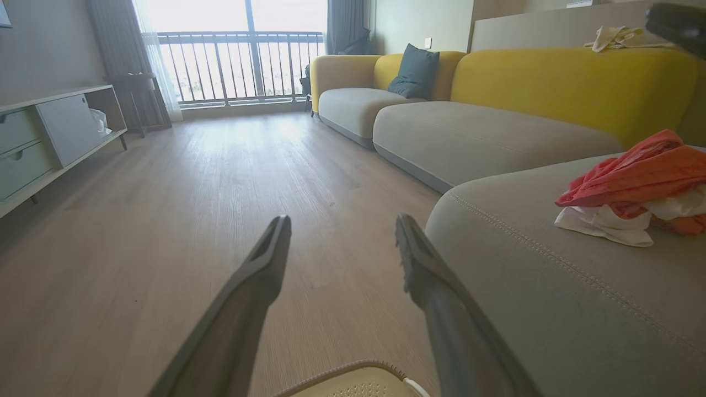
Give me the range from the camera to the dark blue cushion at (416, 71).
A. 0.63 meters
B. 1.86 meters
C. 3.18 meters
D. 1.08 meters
B
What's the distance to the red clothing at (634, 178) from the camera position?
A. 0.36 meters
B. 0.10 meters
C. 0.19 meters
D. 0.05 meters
A
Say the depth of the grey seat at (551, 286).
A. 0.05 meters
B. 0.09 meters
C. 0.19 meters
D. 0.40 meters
D
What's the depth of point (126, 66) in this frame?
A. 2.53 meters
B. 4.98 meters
A
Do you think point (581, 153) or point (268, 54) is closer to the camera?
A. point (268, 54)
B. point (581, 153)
B
